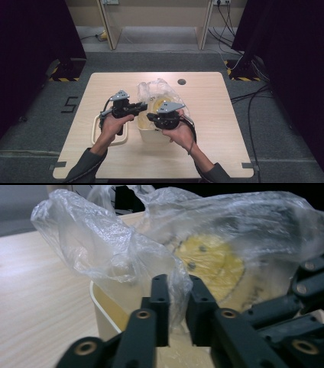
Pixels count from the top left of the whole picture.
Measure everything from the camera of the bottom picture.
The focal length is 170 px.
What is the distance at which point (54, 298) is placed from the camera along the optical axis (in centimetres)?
26.6

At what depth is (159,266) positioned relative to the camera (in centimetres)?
14.1

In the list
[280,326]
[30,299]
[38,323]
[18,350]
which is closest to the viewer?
[280,326]

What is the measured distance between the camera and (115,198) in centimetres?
169.4

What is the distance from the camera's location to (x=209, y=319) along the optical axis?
0.258 feet

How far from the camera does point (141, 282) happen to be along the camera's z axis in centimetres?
14.6

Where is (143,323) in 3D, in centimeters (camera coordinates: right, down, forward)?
(-0.7, 1.8, 6.5)

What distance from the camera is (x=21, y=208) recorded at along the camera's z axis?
1.529 meters

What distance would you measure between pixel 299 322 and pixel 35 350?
0.271 m

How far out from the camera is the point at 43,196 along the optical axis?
177.2cm

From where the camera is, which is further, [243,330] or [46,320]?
[46,320]

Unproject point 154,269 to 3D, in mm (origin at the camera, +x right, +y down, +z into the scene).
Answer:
(-6, -6, 143)

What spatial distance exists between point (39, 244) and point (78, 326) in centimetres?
21.8

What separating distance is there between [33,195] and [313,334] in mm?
2374

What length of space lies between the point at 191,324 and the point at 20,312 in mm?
268

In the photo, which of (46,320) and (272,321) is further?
(46,320)

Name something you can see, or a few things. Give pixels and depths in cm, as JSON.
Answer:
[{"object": "bag", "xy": [115, 250], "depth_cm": 16.3}]

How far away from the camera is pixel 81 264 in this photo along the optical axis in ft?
0.573
